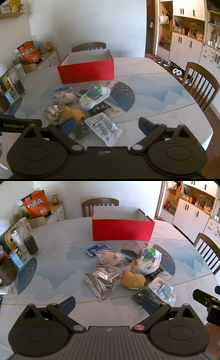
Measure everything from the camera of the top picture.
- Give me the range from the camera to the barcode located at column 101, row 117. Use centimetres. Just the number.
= 31.8
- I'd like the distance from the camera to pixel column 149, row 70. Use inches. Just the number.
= 23.5
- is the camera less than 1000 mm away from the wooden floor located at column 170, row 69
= No
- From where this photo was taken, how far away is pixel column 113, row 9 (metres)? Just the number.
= 0.974
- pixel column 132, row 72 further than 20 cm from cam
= Yes
